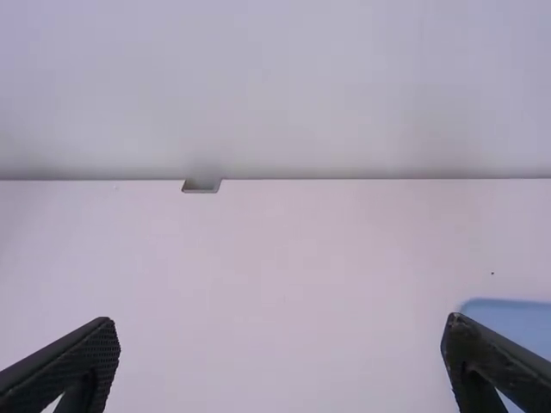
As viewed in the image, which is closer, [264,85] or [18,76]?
[264,85]

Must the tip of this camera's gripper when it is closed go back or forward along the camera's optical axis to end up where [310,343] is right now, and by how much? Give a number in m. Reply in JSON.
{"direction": "forward", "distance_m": 0.278}

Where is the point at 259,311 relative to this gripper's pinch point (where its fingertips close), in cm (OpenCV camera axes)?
(-2.1, 8.6, 31.1)

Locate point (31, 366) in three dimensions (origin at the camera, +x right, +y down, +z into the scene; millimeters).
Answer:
(-48, 31, 66)

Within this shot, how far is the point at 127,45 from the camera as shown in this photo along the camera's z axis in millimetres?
441

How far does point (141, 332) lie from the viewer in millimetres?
406

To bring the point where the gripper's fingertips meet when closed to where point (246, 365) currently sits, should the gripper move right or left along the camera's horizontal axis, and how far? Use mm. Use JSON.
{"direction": "left", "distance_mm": 33}

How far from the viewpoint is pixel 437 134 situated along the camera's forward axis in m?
0.480

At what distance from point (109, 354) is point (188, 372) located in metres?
0.314

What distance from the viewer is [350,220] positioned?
0.479m

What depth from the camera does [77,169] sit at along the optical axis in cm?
63.3

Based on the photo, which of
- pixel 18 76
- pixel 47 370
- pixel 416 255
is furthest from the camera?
pixel 18 76

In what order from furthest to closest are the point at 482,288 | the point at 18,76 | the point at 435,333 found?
the point at 18,76, the point at 482,288, the point at 435,333

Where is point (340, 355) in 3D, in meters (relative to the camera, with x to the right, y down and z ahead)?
(0.068, 0.156, 0.360)

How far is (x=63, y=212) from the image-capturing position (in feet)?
1.859

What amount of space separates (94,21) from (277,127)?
273 mm

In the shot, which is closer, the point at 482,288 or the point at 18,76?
the point at 482,288

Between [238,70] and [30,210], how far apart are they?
44.1cm

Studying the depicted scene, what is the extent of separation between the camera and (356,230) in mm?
468

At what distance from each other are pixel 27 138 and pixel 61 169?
0.076 m

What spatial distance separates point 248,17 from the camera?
39.6 cm

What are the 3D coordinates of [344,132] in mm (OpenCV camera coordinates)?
(100, -116, 498)

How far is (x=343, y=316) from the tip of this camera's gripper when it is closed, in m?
0.316

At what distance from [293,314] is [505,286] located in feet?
0.814

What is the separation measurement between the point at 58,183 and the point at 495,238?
2.351ft

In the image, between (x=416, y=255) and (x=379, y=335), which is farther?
(x=416, y=255)

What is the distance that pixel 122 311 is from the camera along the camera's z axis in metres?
0.429
